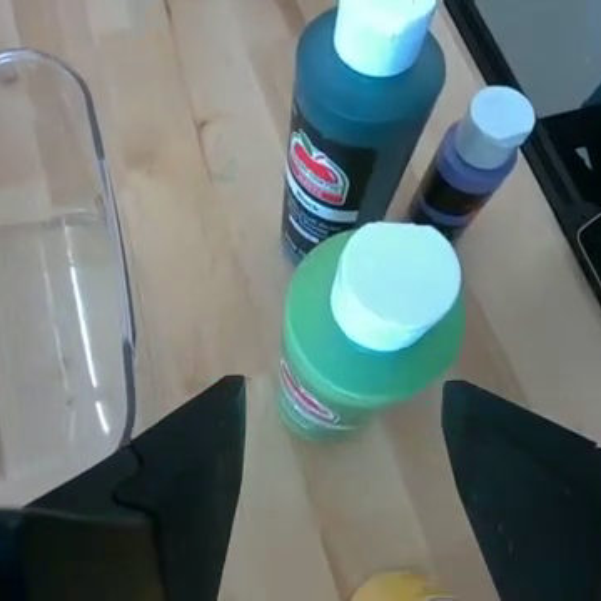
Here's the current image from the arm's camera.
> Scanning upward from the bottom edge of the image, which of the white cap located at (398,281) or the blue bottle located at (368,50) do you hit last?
The blue bottle
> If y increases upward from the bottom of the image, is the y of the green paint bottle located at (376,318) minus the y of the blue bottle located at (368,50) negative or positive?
Negative
